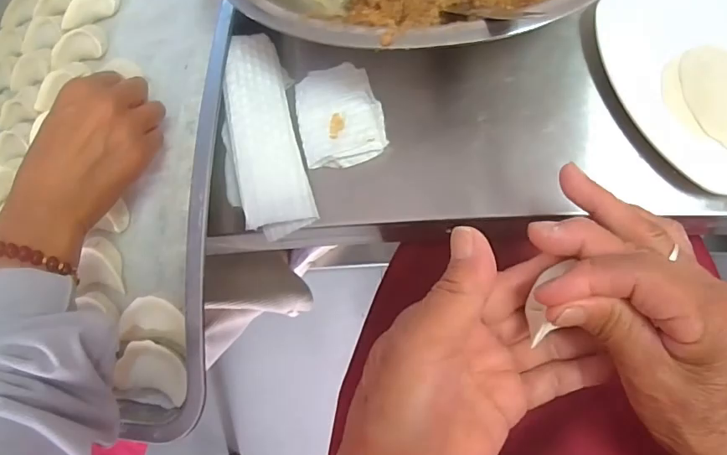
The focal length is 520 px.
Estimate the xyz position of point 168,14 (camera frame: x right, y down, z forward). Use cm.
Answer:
(-16.9, -17.9, 38.5)

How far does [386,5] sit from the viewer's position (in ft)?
1.049

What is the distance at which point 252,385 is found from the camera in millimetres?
901

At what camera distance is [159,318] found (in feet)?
0.998

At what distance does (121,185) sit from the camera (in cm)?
28.1

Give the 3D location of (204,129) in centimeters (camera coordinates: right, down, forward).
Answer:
(-9.9, -6.1, 30.3)

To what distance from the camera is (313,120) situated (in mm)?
324

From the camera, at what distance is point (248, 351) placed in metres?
0.918

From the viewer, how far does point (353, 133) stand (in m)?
0.320

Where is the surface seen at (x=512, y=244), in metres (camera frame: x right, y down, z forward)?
(0.073, 0.008, 0.248)

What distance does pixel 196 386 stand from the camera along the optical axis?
0.288 metres

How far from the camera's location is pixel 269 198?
31.1 centimetres
